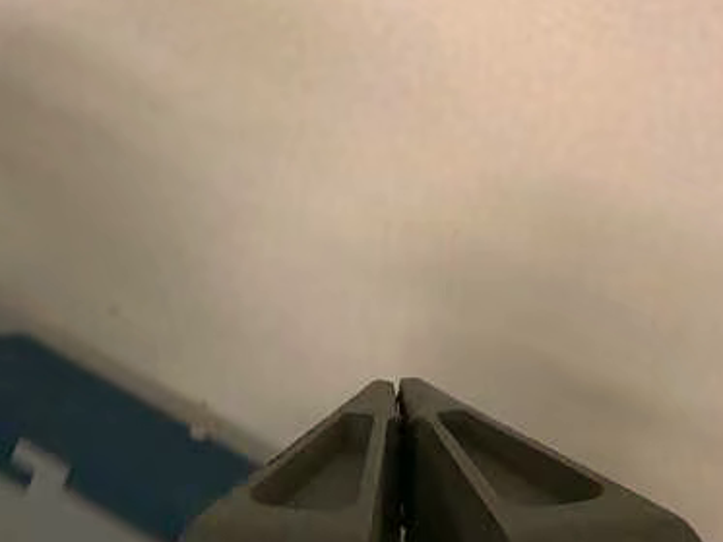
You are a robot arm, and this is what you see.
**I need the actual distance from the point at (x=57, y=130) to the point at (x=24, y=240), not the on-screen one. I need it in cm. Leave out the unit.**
4.2

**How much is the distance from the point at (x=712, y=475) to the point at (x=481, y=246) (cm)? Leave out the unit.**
10.3

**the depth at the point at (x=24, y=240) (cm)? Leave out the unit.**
29.4

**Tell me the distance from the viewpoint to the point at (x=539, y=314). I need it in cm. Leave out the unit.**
27.2

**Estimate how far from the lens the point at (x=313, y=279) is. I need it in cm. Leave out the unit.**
28.1

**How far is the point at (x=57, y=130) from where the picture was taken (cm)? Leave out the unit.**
29.5

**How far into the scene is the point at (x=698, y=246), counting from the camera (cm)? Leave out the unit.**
26.7

